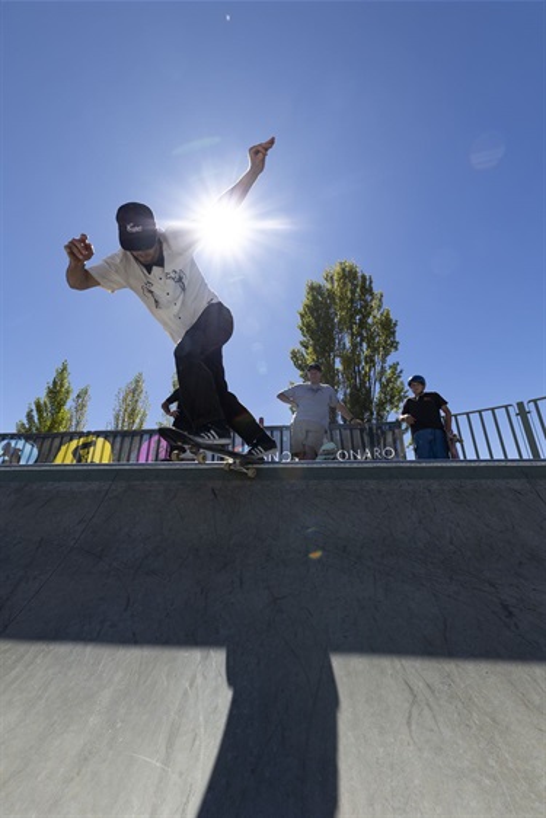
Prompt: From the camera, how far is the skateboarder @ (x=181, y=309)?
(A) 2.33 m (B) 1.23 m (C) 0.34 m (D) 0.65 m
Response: (A)

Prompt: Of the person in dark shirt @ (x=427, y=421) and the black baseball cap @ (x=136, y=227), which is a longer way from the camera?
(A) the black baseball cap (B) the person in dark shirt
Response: (B)

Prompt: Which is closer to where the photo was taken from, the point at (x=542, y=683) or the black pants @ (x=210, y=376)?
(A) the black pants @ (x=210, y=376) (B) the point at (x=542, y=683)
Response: (B)

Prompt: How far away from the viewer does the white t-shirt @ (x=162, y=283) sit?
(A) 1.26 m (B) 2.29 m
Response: (B)

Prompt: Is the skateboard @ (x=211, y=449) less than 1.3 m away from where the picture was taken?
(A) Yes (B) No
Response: (B)

